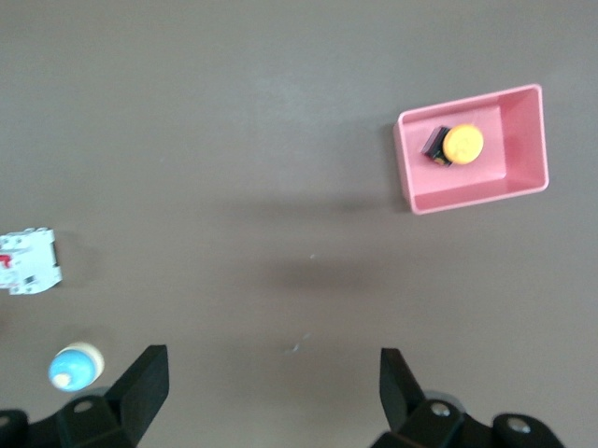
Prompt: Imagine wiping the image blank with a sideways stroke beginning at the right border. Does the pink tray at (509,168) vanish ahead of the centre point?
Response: yes

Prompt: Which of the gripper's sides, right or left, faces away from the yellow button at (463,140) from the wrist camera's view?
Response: left

